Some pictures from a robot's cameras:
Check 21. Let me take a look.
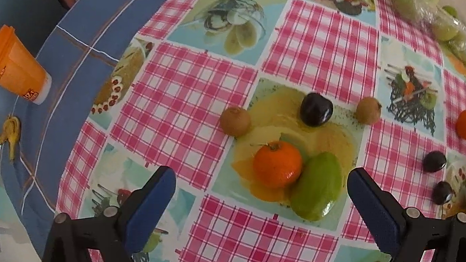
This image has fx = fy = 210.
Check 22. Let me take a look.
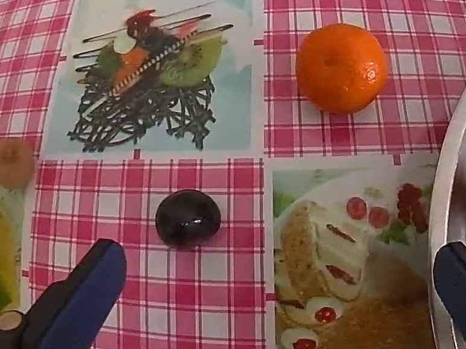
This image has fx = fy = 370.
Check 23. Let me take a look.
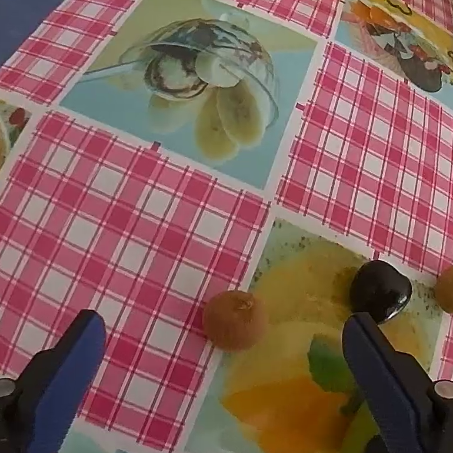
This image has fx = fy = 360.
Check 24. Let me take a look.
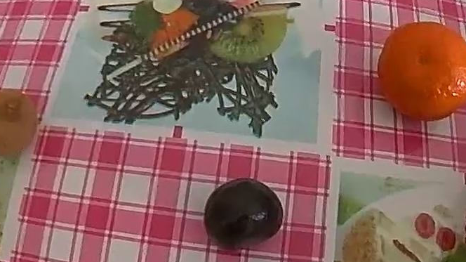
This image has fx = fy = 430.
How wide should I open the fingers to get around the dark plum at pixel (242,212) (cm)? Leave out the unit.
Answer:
2.7
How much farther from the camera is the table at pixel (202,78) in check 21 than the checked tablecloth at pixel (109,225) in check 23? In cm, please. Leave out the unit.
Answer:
4.4
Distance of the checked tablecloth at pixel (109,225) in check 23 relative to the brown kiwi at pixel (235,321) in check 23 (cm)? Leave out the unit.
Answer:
6.9
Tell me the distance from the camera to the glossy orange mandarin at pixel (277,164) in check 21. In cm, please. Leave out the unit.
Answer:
13.9
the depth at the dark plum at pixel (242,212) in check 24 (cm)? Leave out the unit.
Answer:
14.0
